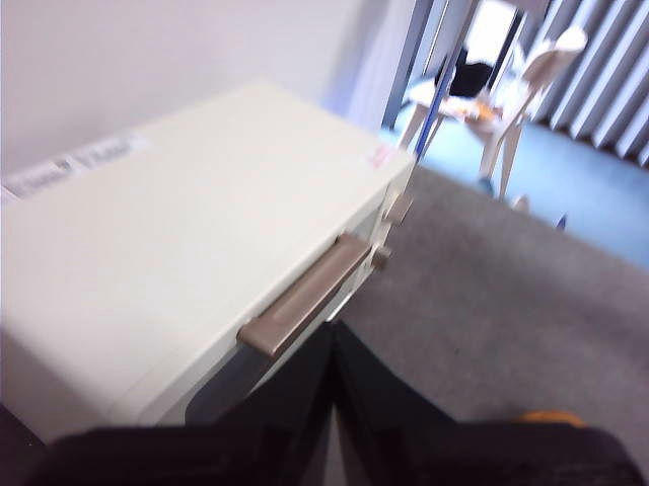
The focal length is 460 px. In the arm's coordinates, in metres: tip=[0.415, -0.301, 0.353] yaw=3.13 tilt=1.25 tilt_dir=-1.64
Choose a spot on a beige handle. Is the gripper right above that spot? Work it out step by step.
Beige handle: pixel (304, 303)
Spot straight below the gripper: below the image
Error right in the image: about 0.001 m
Error up in the image: about 0.139 m
Image right, in the arm's axes = (cos(yaw), sin(yaw)) = (cos(3.13), sin(3.13)) = (-1.000, 0.012)
Image up, in the arm's axes = (-sin(yaw), cos(yaw)) = (-0.012, -1.000)
Move = error right * image right + error up * image up = 0.001 * (-1.000, 0.012) + 0.139 * (-0.012, -1.000) = (-0.003, -0.139) m
New position = tip + move = (0.415, -0.301) + (-0.003, -0.139) = (0.412, -0.440) m
Distance to move = sqrt((-0.003)^2 + (-0.139)^2) = 0.139 m
Lined up (within 0.02 m)? 0.139 >= 0.02, so no
